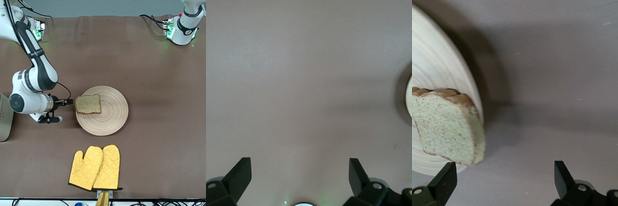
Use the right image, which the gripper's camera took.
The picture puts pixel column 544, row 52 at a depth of 19.5 cm.
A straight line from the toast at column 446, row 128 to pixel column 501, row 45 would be 13.6 cm long.
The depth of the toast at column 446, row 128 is 23.3 cm.
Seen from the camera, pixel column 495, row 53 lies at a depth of 21.5 cm.
